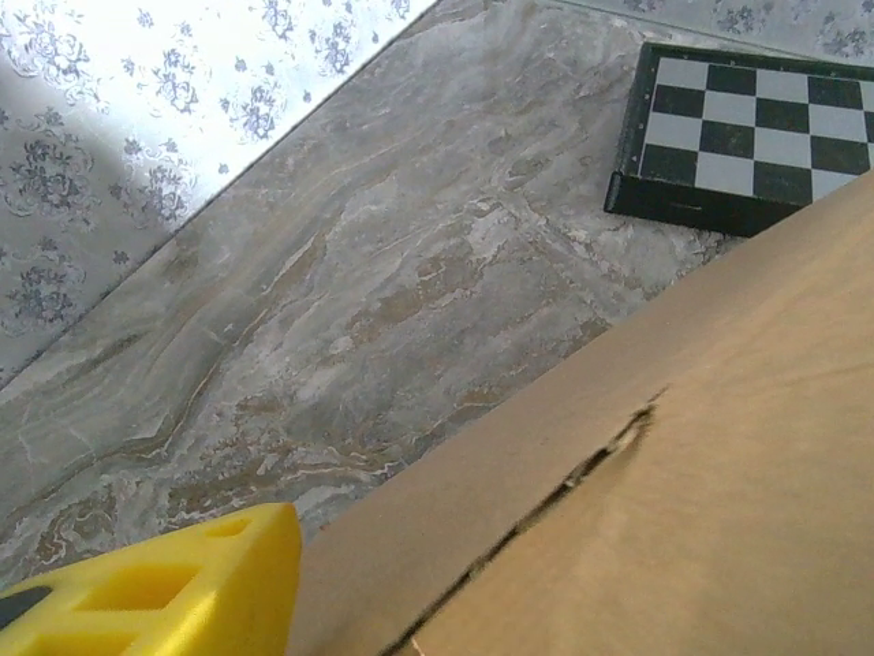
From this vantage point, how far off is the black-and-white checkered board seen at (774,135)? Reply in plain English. Its depth is about 16.2 in.
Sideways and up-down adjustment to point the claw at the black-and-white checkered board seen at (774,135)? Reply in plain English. It needs 9.9 in right and 1.2 in up.
